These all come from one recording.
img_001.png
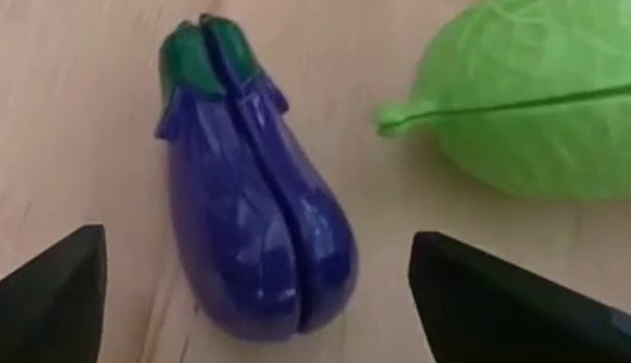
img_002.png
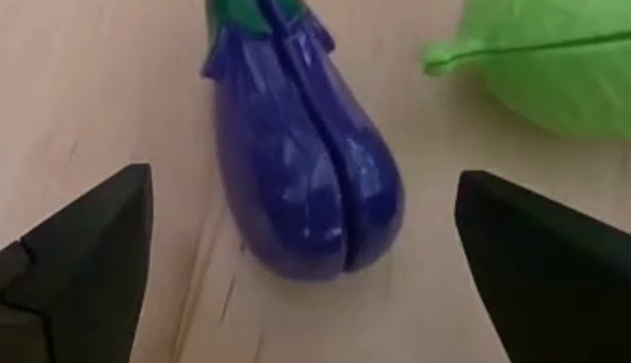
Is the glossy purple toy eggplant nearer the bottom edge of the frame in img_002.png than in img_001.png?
no
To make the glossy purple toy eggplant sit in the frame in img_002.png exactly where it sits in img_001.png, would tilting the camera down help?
no
